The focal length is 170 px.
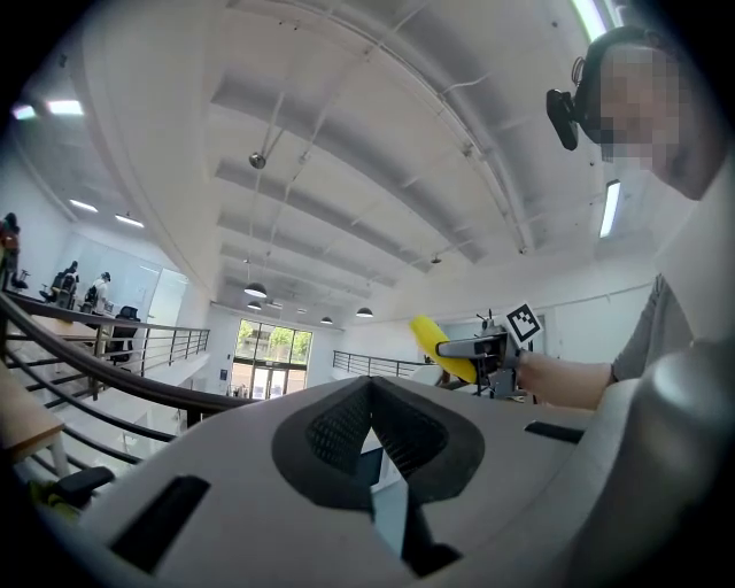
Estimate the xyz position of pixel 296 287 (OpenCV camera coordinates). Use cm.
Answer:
(-281.9, -20.2, 648.1)

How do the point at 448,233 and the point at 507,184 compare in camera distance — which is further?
the point at 448,233

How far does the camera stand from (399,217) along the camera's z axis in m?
3.217

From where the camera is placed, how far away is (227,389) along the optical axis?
537.4 cm

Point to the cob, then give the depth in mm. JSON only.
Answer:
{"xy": [427, 333], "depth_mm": 278}

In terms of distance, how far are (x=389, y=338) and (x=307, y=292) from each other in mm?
3660

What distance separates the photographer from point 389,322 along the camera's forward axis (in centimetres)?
599.7

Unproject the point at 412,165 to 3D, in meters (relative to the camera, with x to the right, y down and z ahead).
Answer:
(0.607, -1.768, 2.062)

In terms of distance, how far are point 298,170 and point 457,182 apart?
2.279 m

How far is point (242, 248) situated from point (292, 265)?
1599mm

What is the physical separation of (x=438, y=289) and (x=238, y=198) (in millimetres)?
5462

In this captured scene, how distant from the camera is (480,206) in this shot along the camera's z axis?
2.462m

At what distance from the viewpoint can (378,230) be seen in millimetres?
3701

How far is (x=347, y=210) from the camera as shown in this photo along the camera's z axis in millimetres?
3192

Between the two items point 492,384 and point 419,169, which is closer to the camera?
point 492,384

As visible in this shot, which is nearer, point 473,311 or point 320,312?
point 473,311

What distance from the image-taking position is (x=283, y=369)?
650.5 centimetres

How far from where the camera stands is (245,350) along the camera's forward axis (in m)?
6.088
